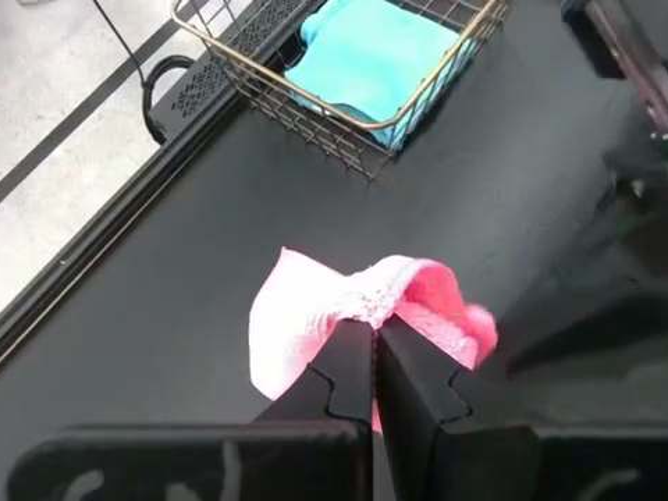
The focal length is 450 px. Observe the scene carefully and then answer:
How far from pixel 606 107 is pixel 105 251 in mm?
496

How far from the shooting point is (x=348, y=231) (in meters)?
0.411

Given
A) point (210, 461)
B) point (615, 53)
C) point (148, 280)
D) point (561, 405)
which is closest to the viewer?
point (210, 461)

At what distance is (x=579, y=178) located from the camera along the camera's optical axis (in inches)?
15.85

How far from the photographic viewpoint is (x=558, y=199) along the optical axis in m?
0.398

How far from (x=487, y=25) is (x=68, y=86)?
1681mm

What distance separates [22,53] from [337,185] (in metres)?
1.922

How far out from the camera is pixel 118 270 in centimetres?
42.6

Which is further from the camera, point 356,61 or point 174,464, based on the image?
point 356,61

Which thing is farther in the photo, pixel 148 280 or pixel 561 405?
pixel 148 280

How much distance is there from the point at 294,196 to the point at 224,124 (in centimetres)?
11.7

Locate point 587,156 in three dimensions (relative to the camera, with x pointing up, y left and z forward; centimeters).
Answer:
(8.5, -23.1, 40.9)

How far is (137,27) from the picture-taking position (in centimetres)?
170.8

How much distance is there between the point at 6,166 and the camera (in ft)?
5.096

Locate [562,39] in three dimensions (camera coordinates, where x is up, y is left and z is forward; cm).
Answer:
(21.5, -23.3, 45.8)

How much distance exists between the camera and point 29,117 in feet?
5.303

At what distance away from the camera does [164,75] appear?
1.284 metres

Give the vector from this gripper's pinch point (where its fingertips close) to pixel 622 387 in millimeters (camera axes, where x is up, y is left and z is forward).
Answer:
(-84, -210, 229)

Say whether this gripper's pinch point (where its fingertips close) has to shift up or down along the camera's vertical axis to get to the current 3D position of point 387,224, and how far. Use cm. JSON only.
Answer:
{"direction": "up", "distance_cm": 4.3}

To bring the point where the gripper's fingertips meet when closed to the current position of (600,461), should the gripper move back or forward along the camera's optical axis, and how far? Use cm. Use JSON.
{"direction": "back", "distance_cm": 7.4}

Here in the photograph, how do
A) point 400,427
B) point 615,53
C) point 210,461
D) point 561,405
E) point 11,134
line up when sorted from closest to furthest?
point 210,461 < point 400,427 < point 615,53 < point 561,405 < point 11,134

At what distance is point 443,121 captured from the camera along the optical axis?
0.440 m

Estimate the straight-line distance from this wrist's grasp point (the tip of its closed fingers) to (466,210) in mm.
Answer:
320

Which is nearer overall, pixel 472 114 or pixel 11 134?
pixel 472 114

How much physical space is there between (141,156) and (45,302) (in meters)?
1.184

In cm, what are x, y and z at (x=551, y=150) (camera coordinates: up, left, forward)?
(9.2, -20.1, 41.6)

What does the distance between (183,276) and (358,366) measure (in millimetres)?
372
